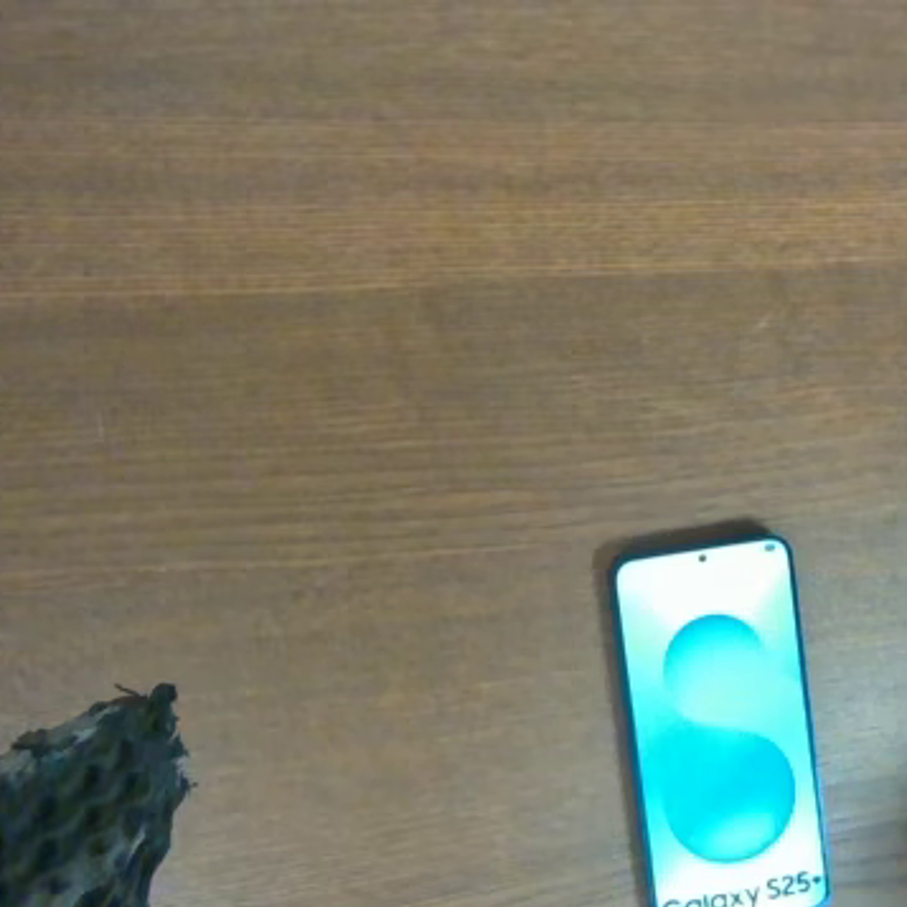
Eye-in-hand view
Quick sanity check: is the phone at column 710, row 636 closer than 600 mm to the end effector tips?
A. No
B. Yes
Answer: B. Yes
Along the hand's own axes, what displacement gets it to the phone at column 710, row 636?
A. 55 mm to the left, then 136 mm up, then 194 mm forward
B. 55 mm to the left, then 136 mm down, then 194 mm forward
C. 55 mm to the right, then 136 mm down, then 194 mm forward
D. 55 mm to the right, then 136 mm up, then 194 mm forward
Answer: C. 55 mm to the right, then 136 mm down, then 194 mm forward
